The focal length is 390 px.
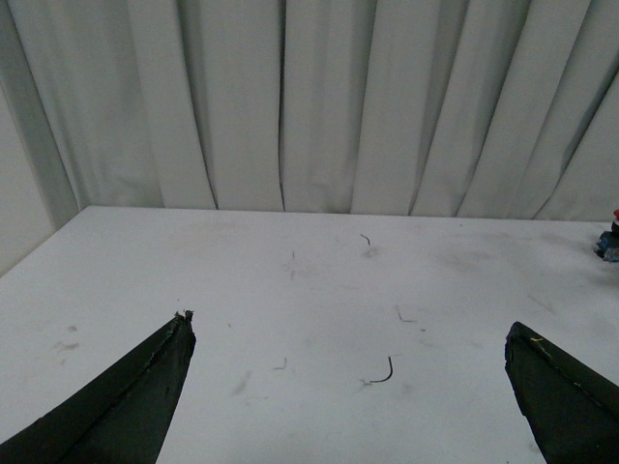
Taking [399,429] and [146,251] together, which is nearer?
[399,429]

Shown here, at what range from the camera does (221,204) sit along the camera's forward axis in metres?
0.694

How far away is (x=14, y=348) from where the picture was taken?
41.8 centimetres

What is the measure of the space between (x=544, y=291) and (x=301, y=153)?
1.347 feet

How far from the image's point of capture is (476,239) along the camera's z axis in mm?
647

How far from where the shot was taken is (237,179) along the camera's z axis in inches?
25.76

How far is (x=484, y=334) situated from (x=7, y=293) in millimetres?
604

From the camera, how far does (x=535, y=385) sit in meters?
0.088

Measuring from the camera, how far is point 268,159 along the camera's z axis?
2.055 ft

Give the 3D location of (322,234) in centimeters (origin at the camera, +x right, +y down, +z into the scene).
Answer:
(2.0, -0.5, 64.4)

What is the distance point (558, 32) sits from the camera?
497mm

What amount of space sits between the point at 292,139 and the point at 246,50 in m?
0.145

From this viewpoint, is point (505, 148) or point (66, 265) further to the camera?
point (505, 148)

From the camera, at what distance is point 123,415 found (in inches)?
2.74

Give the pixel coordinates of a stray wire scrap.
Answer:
(391,371)

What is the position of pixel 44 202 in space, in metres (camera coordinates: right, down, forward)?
(-0.418, -0.055, 0.602)

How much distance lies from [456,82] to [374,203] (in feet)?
0.765

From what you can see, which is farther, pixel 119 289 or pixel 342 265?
pixel 342 265
